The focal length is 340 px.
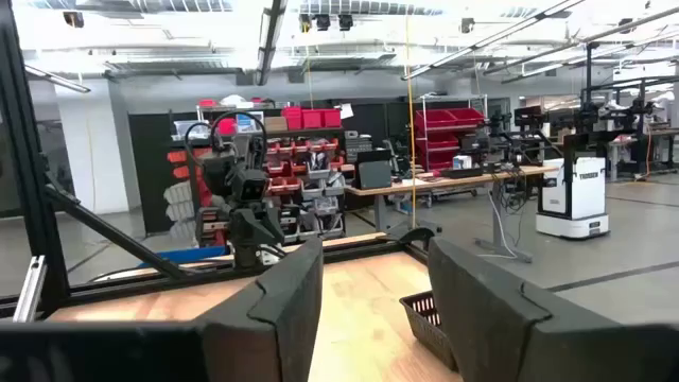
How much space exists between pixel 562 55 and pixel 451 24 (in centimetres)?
195.6

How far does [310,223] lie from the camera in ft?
8.01

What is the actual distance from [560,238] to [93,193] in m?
6.00

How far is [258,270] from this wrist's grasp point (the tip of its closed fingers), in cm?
67.6

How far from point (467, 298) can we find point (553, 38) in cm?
625.9

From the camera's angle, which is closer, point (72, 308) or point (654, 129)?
point (72, 308)

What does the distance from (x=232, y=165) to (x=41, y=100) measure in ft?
19.73

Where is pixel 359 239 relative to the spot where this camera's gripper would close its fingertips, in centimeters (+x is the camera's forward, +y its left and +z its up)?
(80.0, -3.8, -10.4)

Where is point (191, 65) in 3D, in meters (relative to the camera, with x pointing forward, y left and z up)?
(5.069, 2.215, 1.889)

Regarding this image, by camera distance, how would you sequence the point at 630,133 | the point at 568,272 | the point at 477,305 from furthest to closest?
1. the point at 630,133
2. the point at 568,272
3. the point at 477,305

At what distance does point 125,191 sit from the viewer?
16.738 ft

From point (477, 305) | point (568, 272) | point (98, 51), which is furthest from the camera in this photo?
point (98, 51)

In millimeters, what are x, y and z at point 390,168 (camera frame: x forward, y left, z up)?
(2432, -354, 172)

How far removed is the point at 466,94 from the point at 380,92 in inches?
53.10

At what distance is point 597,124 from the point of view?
320.9 centimetres

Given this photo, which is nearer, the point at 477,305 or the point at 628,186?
the point at 477,305

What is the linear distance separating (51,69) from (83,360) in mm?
6325

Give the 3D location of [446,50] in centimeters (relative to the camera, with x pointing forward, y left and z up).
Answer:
(516.9, -159.0, 214.7)

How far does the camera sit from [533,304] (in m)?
0.06

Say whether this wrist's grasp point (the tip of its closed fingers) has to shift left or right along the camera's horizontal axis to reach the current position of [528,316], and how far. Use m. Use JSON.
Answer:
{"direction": "right", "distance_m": 0.022}

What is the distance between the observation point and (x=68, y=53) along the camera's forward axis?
15.410 ft

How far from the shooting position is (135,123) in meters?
3.52

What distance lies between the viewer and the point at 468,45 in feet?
16.57

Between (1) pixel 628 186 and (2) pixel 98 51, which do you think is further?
(1) pixel 628 186

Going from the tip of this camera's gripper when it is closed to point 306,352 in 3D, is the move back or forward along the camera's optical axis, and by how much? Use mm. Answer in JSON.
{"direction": "back", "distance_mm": 28}

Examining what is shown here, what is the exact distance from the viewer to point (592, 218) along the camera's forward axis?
126.58 inches

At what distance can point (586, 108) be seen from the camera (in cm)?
312.0
